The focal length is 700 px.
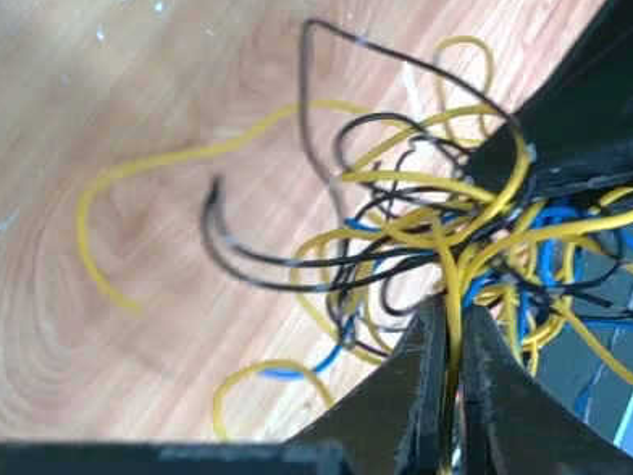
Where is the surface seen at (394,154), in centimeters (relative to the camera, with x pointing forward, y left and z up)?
(26.1, -3.0, 3.1)

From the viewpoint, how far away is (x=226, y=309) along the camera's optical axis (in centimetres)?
22.9

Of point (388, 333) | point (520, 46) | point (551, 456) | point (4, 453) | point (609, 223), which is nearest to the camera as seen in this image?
point (4, 453)

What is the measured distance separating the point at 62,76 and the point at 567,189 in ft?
0.419

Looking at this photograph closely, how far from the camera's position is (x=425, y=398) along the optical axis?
0.302ft

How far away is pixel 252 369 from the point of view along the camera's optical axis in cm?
23.6

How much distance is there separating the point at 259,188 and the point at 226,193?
0.038 ft

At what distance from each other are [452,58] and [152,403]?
0.166 m

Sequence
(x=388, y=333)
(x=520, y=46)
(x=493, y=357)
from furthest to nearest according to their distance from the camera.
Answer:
(x=520, y=46) > (x=388, y=333) > (x=493, y=357)

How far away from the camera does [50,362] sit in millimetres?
198

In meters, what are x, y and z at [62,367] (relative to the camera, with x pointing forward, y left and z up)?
(0.201, 0.065, -0.034)

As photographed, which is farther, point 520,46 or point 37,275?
point 520,46

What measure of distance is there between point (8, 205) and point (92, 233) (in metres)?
0.021

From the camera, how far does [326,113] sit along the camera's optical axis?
0.240 meters

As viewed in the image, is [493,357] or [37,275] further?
[37,275]

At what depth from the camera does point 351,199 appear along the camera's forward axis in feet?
0.827

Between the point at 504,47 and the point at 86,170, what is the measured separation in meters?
0.182

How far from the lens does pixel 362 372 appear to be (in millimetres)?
270

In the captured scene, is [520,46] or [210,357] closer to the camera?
[210,357]

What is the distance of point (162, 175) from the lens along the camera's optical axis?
20.9 centimetres

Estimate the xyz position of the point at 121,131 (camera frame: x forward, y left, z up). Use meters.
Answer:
(0.200, 0.050, 0.028)

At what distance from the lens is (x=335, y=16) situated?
236mm

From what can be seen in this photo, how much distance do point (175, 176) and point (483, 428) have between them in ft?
0.487
